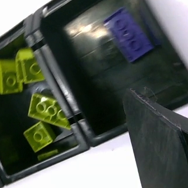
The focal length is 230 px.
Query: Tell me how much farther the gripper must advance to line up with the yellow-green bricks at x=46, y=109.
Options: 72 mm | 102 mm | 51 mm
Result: 72 mm
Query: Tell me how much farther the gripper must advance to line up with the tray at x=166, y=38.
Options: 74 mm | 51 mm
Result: 74 mm
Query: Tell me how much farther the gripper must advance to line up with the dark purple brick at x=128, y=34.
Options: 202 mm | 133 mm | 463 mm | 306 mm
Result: 133 mm
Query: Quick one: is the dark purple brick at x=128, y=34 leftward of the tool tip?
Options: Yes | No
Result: No
